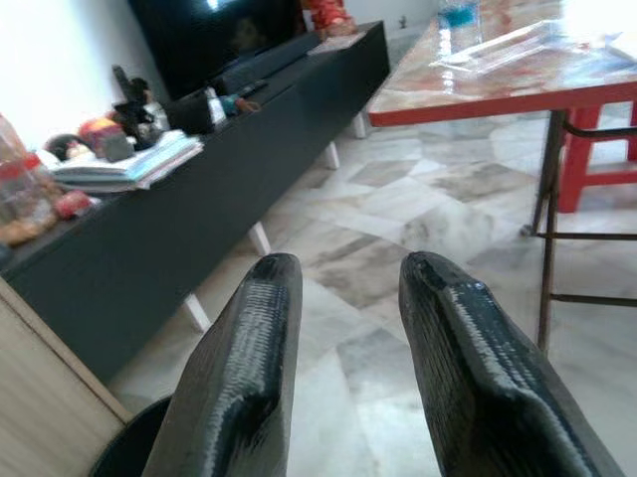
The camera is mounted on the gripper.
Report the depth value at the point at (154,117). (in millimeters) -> 1033
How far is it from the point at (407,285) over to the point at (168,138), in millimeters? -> 1027
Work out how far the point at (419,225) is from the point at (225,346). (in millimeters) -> 1458
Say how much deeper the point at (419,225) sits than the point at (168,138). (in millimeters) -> 469
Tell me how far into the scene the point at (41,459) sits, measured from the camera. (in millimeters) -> 631
